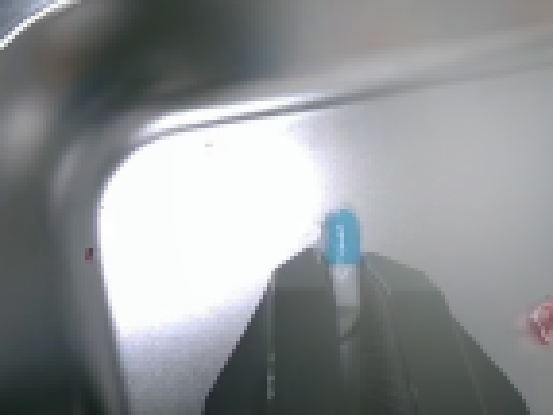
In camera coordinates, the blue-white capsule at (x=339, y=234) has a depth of 10.3 cm.
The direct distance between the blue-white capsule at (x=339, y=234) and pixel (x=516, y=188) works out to 4.8 cm.
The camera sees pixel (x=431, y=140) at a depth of 12.7 cm.
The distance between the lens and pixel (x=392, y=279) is 8.5 cm.
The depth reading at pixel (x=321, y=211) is 11.6 cm.
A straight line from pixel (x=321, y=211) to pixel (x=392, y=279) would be 3.4 cm long.
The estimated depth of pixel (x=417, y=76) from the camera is 13.1 cm.
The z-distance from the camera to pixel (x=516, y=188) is 12.4 cm.
